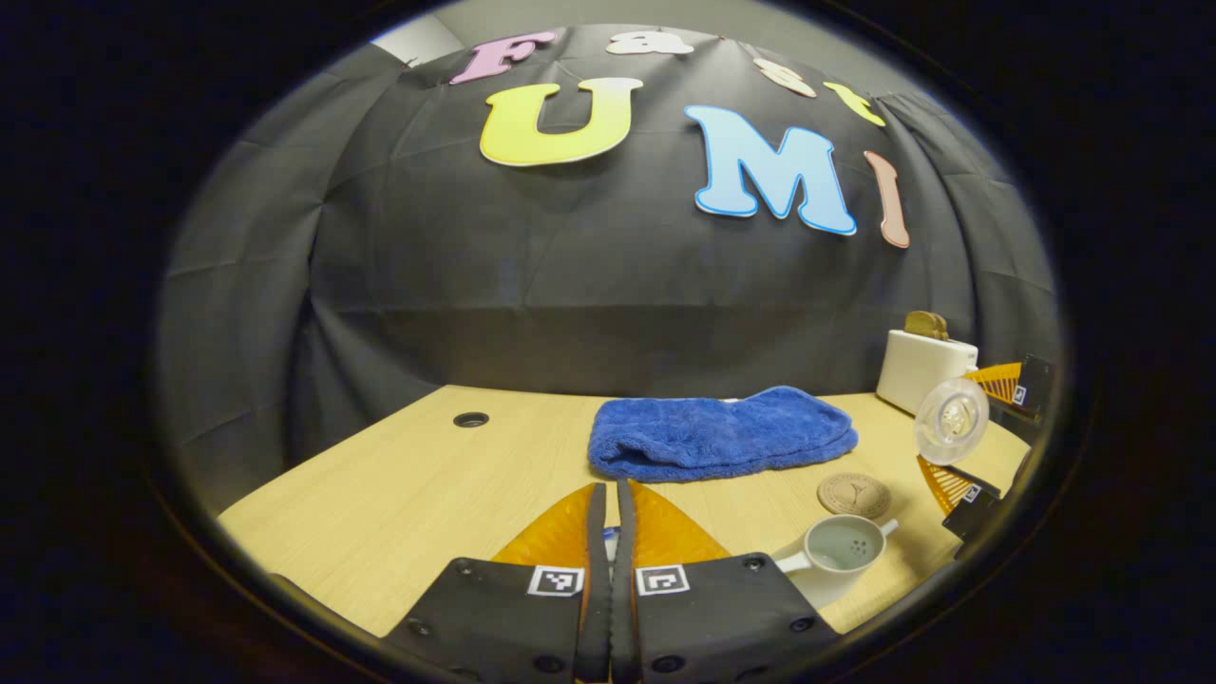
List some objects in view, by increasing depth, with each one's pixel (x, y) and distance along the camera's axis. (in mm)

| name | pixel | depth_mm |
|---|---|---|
| blue towel | [693, 439] | 342 |
| colorful letter cutout | [733, 146] | 460 |

